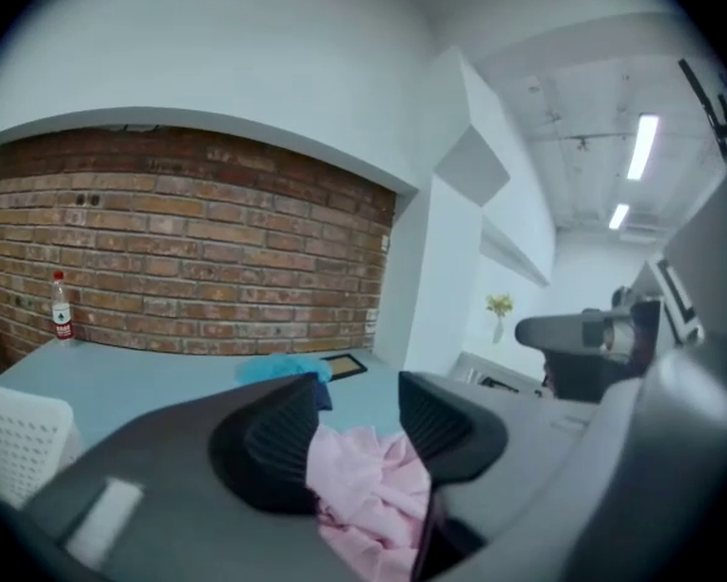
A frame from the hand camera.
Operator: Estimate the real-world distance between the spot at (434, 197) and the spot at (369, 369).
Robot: 64.7 centimetres
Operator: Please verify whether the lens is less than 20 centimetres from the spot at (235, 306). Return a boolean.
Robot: False
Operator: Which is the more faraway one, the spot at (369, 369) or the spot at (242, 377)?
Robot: The spot at (369, 369)
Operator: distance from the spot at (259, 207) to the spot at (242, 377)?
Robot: 49.5 centimetres
